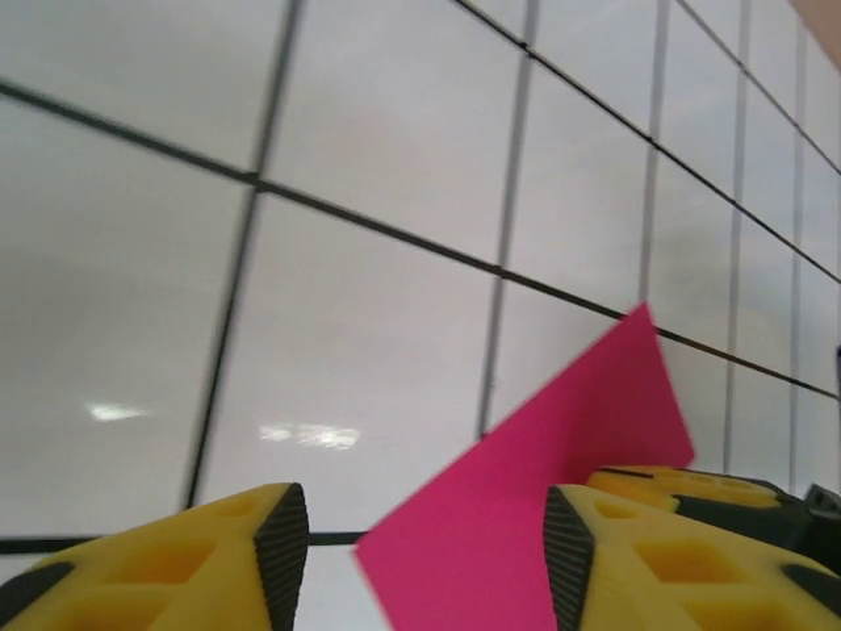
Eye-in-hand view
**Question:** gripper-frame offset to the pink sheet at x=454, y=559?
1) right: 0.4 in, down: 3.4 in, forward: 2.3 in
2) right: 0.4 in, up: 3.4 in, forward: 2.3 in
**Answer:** 1

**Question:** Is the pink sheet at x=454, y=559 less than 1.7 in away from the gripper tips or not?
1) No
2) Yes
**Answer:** 1

